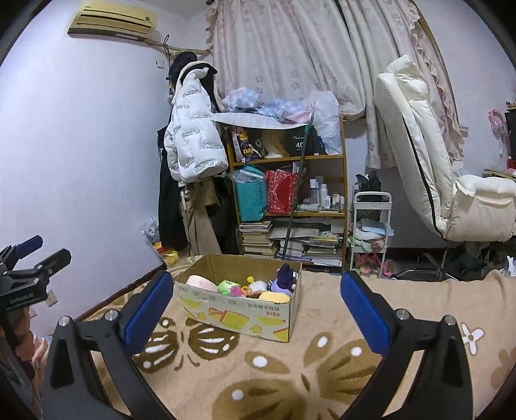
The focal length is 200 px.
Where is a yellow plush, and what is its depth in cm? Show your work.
Location: (274, 297)
Edges: (259, 295), (290, 299)
Size in the image = sqrt((290 - 259)**2 + (299 - 295)**2) = 31 px
Real size ~ 5.6 cm
Depth = focal length * real size / size in the image = 200 * 5.6 / 31 = 36.1 cm
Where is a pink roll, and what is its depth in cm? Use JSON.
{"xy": [202, 283], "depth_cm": 39.6}
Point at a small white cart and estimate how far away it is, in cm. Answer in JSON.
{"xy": [370, 233], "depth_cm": 90.1}
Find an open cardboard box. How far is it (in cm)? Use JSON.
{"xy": [238, 311], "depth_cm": 33.7}
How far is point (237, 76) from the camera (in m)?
1.22
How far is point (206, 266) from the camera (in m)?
0.50
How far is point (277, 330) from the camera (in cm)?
32.4
